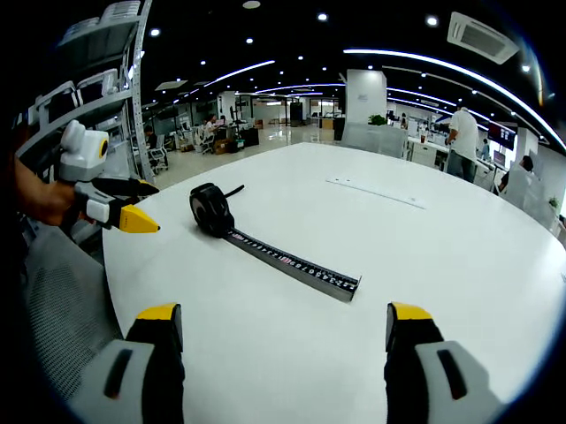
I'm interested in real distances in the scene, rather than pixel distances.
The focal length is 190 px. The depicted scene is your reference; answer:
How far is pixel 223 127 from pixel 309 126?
2797 mm

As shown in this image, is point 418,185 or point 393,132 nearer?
point 418,185

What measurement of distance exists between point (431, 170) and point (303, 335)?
3.248ft

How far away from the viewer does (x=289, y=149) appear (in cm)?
94.2

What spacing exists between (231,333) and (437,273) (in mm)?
307

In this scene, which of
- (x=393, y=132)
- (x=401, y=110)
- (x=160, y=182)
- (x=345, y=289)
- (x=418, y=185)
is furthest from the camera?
(x=401, y=110)

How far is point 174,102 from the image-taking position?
474.5cm

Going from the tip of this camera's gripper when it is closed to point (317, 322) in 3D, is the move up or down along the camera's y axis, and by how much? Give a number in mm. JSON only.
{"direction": "down", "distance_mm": 53}

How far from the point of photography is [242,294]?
217 mm

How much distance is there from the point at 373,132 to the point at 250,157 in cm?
86.6

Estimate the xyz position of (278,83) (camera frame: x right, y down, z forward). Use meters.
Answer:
(-0.286, -4.645, 5.205)

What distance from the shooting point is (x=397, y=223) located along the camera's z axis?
1.119ft

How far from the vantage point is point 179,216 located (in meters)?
0.385

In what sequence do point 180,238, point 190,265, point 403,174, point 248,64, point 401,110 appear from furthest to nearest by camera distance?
point 401,110
point 248,64
point 403,174
point 180,238
point 190,265

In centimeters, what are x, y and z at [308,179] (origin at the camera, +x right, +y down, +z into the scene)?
(6.5, -11.6, 54.7)

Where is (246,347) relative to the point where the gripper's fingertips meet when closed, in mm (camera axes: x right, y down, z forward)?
(-45, 71, 31)

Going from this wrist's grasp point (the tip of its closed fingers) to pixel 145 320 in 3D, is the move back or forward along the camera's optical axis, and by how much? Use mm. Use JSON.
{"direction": "back", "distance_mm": 68}

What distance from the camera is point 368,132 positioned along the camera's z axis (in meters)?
1.116

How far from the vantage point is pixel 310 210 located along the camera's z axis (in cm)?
39.2

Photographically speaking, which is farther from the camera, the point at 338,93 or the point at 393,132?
the point at 338,93

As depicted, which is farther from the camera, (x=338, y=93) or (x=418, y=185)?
(x=338, y=93)

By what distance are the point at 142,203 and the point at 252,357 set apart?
560 millimetres

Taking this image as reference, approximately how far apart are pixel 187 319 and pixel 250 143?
5329 mm

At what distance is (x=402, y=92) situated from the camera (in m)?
4.368

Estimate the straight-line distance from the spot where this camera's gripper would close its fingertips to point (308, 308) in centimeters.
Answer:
8.8

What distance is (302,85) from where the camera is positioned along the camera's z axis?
5.165 m

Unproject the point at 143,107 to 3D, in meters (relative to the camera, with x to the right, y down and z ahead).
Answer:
(-4.866, -3.802, 4.106)
